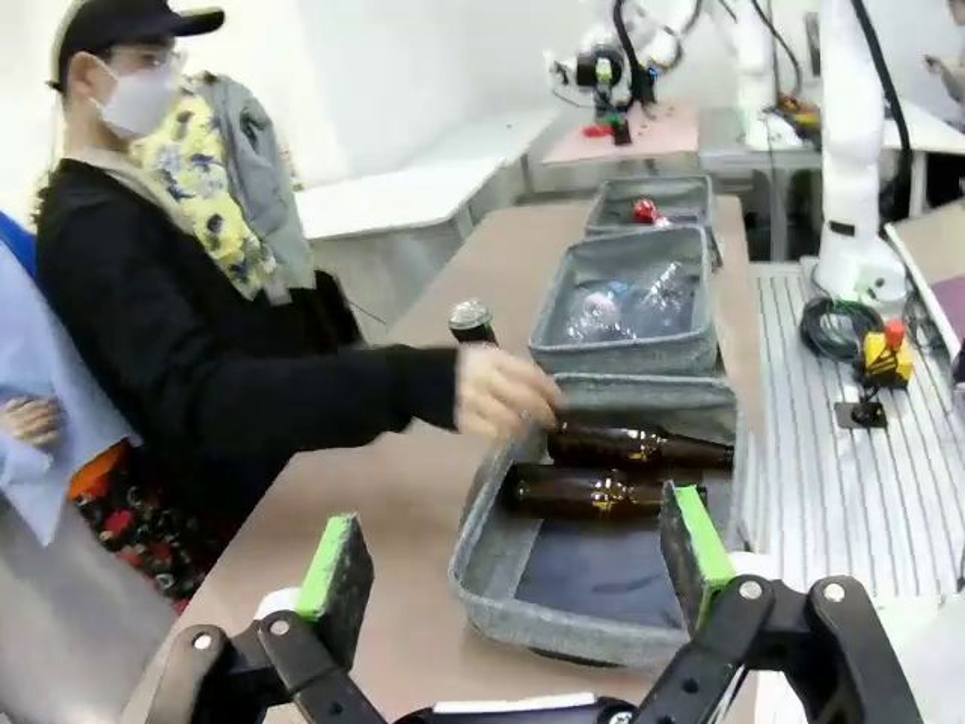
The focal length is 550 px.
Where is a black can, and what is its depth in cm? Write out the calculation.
Location: (471, 320)
Endpoints: (448, 322), (490, 322)
Span in pixels = 490 − 448 = 42 px
Actual span ≈ 5.1 cm
Distance from the camera = focal length × actual span / span in pixels = 550 × 5.1 / 42 = 66.8 cm
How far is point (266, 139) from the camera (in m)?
1.237
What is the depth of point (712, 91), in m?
2.888
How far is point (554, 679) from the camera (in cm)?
40.1
